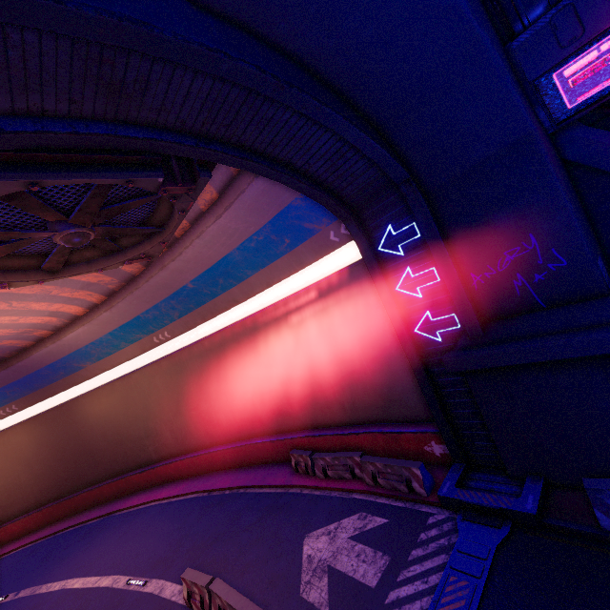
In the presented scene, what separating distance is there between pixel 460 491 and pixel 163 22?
478 inches

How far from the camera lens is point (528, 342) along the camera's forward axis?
718cm

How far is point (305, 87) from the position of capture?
6094mm

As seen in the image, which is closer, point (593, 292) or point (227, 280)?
point (593, 292)

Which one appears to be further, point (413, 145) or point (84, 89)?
point (413, 145)

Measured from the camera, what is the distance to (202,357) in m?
17.9

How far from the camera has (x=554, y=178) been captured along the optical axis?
6.49 meters

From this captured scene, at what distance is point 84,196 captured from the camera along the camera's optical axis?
23.4ft

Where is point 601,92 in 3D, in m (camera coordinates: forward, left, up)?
(6.71, -6.54, 4.67)

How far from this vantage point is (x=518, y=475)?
8461 mm

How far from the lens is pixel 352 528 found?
9.70 metres

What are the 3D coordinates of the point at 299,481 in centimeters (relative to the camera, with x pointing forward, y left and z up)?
(1337, 23, -775)

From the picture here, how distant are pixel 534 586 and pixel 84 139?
12.2 meters

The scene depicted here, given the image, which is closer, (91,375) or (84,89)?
(84,89)

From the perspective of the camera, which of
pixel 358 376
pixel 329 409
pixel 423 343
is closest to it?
pixel 423 343

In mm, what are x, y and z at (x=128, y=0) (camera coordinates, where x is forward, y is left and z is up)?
(4027, 2335, 4021)

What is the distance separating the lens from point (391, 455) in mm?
11891

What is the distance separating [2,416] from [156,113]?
27.9 meters

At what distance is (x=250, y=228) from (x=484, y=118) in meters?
7.65

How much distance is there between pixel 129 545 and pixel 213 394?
25.4 ft

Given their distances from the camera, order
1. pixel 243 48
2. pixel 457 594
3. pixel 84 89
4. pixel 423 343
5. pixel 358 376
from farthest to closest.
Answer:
pixel 358 376, pixel 423 343, pixel 457 594, pixel 243 48, pixel 84 89

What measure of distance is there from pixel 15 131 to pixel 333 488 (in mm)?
13432

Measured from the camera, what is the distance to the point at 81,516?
20938 millimetres
